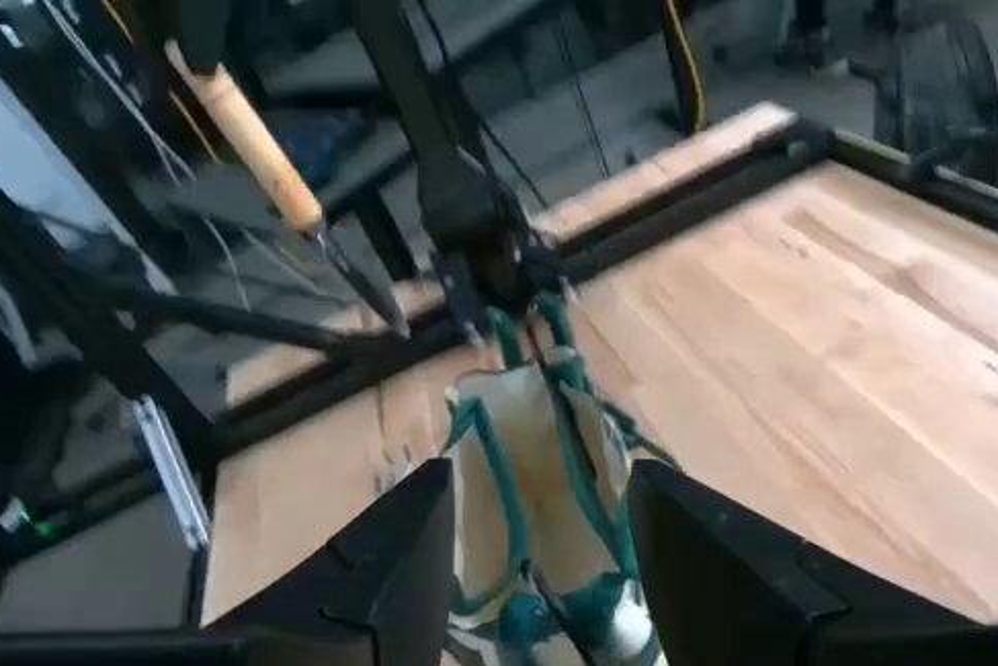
Left/right offset of the wooden handle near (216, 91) with respect to the end effector in cm? No need to be exact. Leave out the unit. Count right as positive.
-13
How far to go forward till I'm level with the wooden handle in cm? No need to be exact. Leave out the unit.
22
distance gripper fingertips→the bag near (552, 628) in cm? No need to be exact. Leave out the unit.
17
